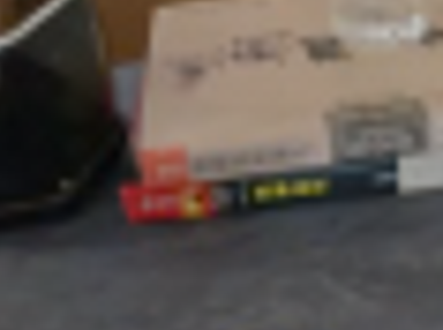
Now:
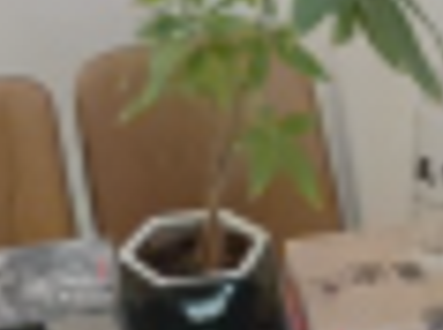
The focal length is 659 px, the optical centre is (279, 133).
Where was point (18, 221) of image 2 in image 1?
out of view
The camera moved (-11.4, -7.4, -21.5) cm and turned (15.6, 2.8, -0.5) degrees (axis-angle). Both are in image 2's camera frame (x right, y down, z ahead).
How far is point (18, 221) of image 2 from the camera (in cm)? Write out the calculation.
Match in image 1: out of view, so can't triangulate
Depth by eye ≈ 99.8 cm
